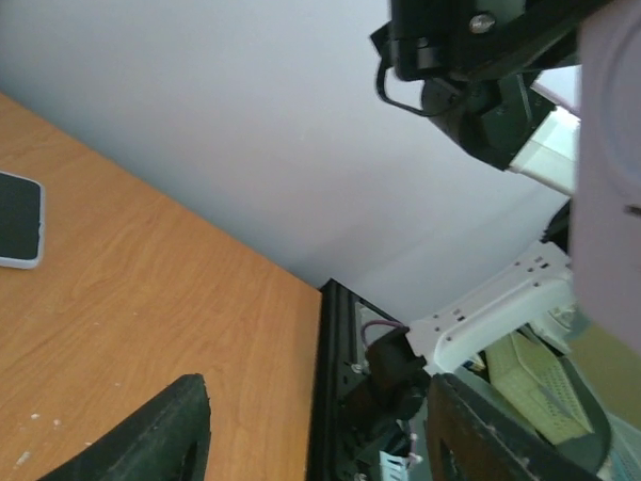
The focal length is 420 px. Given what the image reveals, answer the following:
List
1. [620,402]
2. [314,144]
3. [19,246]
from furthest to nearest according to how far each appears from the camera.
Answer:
[620,402], [314,144], [19,246]

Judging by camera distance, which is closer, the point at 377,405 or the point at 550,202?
the point at 377,405

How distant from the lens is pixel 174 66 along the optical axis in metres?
0.663

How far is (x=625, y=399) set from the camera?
2376mm

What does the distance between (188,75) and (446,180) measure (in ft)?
1.525

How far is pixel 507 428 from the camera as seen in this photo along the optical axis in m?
0.066

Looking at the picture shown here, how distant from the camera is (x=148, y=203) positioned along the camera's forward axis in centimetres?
65.8

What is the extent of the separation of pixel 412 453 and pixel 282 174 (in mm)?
486

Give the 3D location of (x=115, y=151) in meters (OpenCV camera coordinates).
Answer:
(-0.363, -0.157, 0.728)

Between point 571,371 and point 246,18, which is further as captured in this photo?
point 571,371

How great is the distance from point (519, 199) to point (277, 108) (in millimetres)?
447

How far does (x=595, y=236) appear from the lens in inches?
5.29

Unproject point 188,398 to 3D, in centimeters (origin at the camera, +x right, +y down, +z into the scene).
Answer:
(-2.7, 3.2, 8.3)

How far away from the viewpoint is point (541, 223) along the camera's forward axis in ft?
2.489

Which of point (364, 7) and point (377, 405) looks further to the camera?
point (364, 7)

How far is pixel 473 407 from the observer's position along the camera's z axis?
7.4 cm

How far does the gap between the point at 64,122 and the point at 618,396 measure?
2905 mm

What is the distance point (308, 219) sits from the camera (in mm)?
776

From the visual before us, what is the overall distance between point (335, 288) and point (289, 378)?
28.0 centimetres

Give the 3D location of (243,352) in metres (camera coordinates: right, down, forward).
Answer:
(-0.101, 0.147, 0.543)

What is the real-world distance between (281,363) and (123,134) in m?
0.477

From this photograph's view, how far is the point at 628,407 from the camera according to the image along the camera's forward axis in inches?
94.60

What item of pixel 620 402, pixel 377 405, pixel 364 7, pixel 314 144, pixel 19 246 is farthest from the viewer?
pixel 620 402
